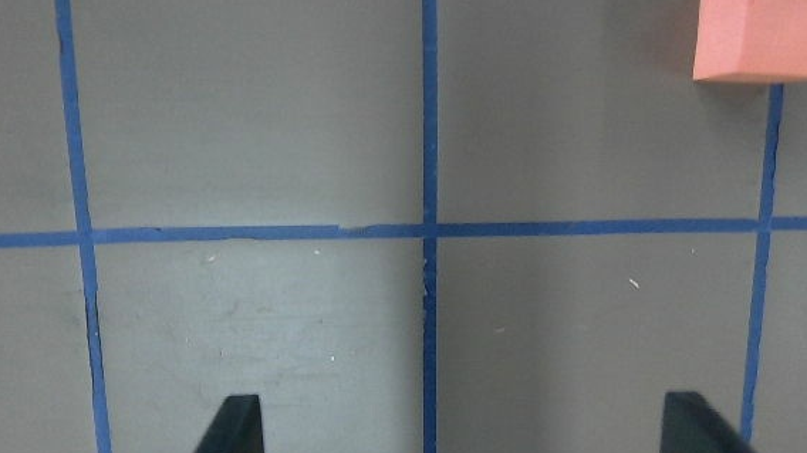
**how far is the hand from the orange block at the finger tips
(in m) Digits only.**
0.352

